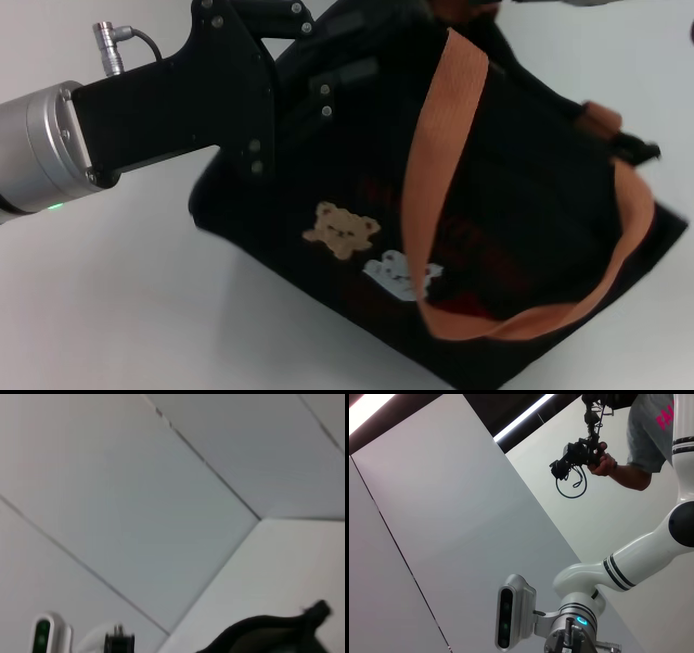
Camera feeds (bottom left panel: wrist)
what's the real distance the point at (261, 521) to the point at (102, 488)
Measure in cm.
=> 44.4 cm
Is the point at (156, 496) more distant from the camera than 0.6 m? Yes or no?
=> yes
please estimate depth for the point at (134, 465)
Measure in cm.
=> 82.2 cm
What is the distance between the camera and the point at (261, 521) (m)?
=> 0.918 m
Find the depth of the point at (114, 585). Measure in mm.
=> 817 mm
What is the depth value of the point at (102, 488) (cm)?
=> 80.0 cm
